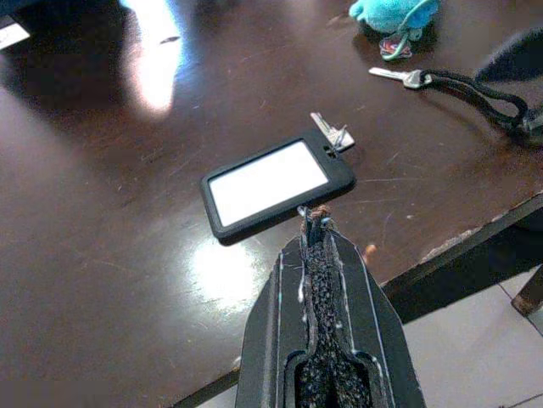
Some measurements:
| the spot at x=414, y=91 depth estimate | 0.27 meters |
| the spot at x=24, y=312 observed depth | 0.23 meters |
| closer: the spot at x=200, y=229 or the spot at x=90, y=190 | the spot at x=200, y=229 |
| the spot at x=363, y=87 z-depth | 0.29 meters |
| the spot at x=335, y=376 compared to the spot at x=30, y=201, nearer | the spot at x=335, y=376 |
